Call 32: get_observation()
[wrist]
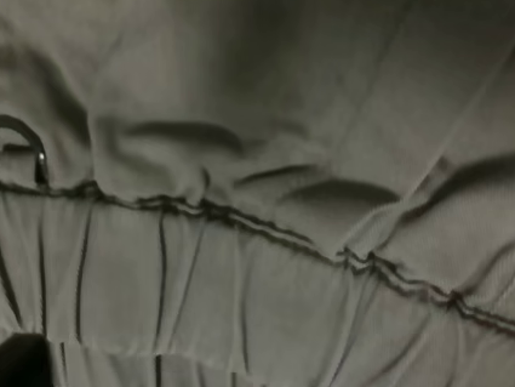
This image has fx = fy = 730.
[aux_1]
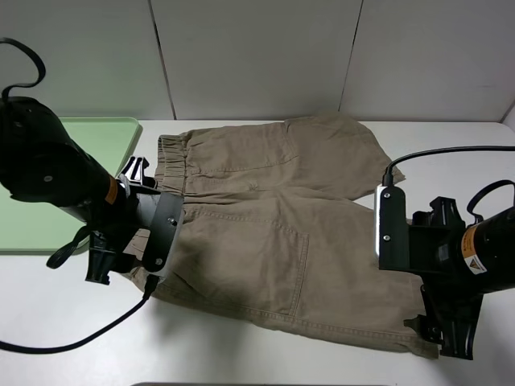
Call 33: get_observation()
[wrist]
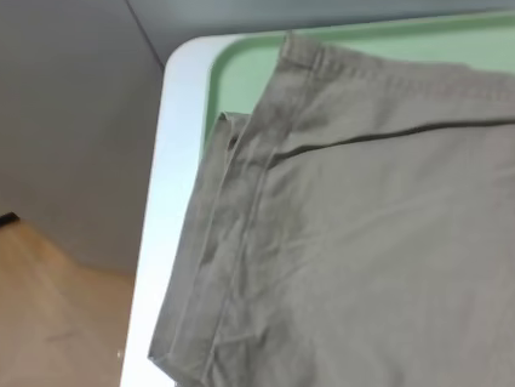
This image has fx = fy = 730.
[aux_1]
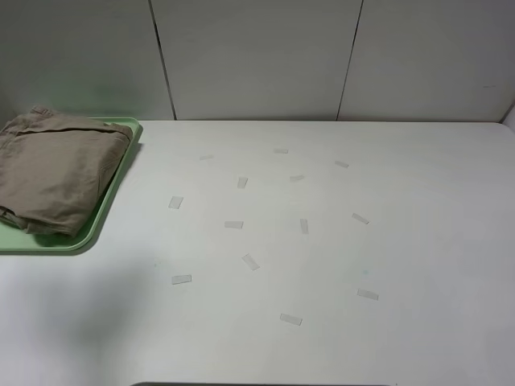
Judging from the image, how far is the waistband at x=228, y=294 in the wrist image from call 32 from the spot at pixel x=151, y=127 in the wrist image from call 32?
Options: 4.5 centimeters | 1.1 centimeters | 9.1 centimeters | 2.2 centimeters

4.5 centimeters

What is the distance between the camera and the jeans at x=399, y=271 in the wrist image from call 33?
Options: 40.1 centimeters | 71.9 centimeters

40.1 centimeters

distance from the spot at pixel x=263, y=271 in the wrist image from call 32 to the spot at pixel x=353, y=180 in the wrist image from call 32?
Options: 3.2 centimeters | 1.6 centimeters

3.2 centimeters

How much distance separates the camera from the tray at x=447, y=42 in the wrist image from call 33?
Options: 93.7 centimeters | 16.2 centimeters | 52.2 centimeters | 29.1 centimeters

52.2 centimeters

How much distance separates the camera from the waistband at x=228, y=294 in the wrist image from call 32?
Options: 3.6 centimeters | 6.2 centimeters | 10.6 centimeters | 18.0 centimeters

18.0 centimeters

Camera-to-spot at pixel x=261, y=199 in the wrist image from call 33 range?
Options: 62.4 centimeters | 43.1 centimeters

43.1 centimeters

